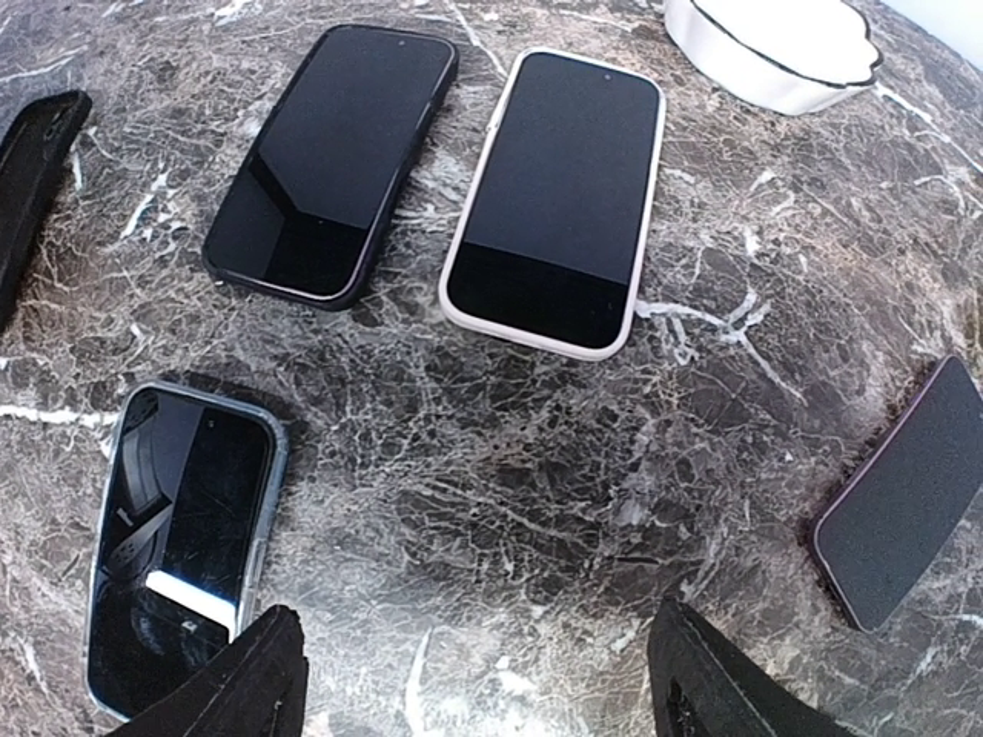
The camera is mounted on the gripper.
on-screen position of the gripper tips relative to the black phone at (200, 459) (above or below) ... below
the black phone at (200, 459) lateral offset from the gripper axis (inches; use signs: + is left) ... 4
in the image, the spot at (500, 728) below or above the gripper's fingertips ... below
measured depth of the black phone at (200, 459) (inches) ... 7
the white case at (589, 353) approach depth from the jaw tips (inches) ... 5
